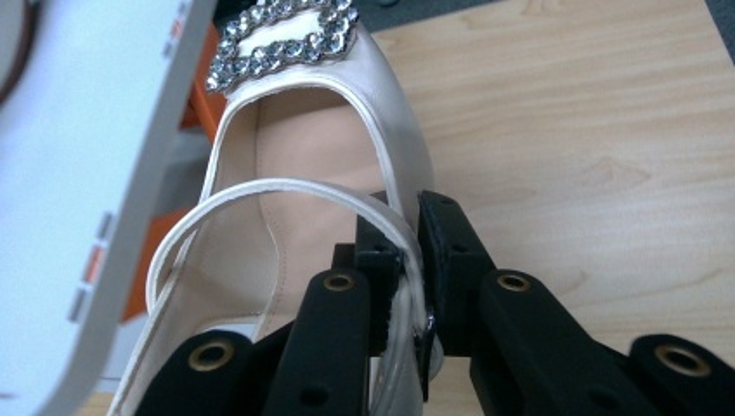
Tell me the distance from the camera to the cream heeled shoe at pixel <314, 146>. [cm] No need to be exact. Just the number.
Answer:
19
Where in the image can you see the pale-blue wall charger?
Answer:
Pale-blue wall charger not found.
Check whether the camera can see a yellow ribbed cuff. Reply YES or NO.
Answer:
NO.
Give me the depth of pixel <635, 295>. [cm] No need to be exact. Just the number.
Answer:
21
